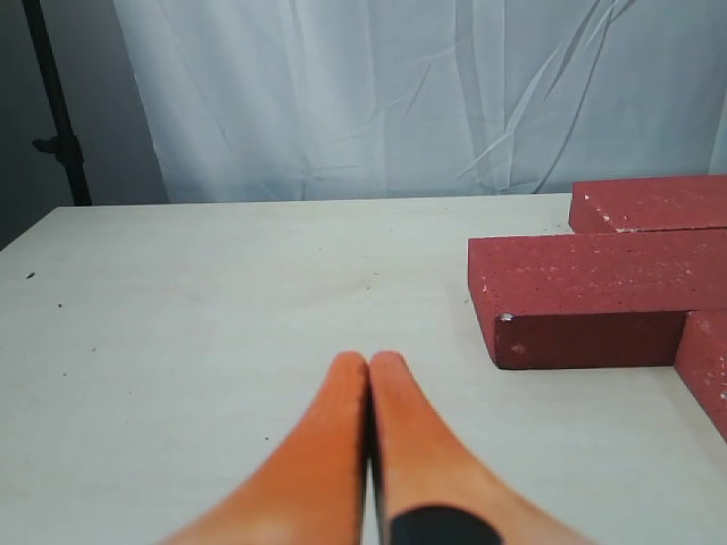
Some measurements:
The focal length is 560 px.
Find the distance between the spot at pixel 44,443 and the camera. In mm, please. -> Approximately 367 millimeters
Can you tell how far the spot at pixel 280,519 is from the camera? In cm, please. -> Approximately 6.2 centimeters
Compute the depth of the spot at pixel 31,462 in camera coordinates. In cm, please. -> Approximately 35.3 centimeters
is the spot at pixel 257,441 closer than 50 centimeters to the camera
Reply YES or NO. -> YES
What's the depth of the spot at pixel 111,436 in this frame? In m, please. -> Approximately 0.369 meters
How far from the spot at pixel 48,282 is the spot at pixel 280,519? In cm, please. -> Approximately 57.6 centimeters
